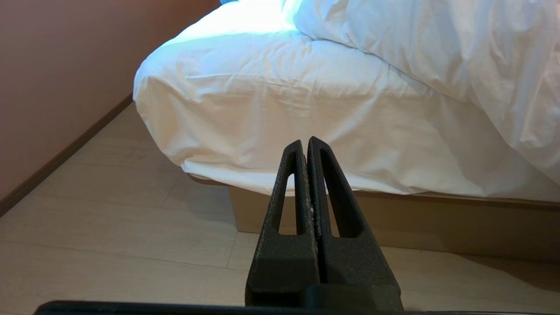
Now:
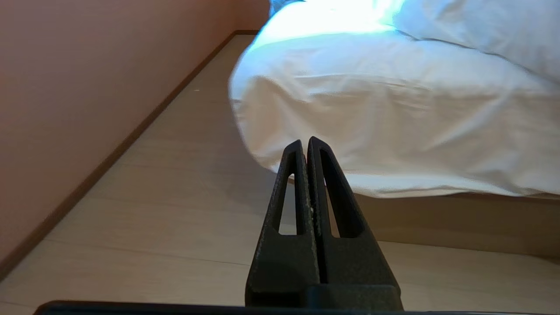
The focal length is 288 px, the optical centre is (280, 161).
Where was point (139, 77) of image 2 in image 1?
[95, 77]
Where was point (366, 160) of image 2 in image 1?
[264, 159]
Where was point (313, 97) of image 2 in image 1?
[202, 97]
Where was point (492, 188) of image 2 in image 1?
[382, 186]
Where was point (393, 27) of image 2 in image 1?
[294, 27]
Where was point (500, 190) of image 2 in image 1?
[390, 188]
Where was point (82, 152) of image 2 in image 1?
[27, 150]
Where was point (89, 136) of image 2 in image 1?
[35, 135]
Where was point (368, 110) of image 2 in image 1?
[255, 109]
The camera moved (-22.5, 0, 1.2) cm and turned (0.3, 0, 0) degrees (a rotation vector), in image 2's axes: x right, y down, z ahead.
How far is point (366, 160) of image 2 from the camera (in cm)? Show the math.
Same point in image 1: (264, 159)
Lens distortion: small
Corrected for the turn = (264, 159) rotated by (-0.3, 0, 0) degrees = (264, 161)
Parallax in x = 264 - 366 = -102 px
Pixels from centre = 264 - 280 = -16 px
Depth = (focal length * move right - pixels from centre * move ahead) / parallax = (288 * (-22.5) - (-16) * 1.2) / (-102) = (-6480 - (-19.2)) / (-102) = -6460.8 / (-102) = 63.3 cm
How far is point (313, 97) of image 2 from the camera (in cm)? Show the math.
Same point in image 1: (202, 97)
Lens distortion: small
Corrected for the turn = (202, 97) rotated by (-0.3, 0, 0) degrees = (202, 99)
Parallax in x = 202 - 313 = -111 px
Pixels from centre = 202 - 280 = -78 px
Depth = (focal length * move right - pixels from centre * move ahead) / parallax = (288 * (-22.5) - (-78) * 1.2) / (-111) = (-6480 - (-93.6)) / (-111) = -6386.4 / (-111) = 57.5 cm
